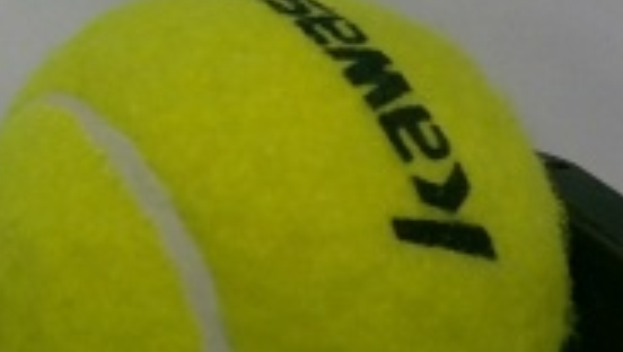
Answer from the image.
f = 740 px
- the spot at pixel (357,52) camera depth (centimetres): 6.8
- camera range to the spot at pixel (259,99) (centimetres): 6.2
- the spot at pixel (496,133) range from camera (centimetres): 7.2
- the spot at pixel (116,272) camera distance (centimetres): 5.9
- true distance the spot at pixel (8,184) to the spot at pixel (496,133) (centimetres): 4.5
